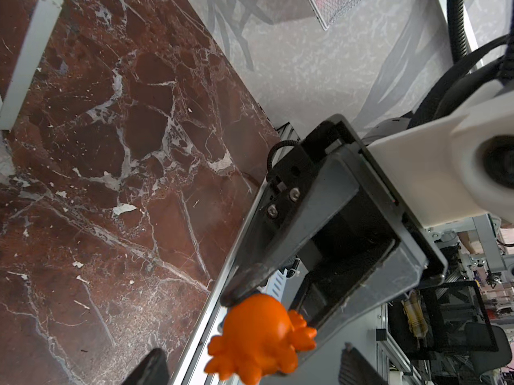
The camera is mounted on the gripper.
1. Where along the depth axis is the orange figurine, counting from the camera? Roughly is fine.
Around 10 cm.
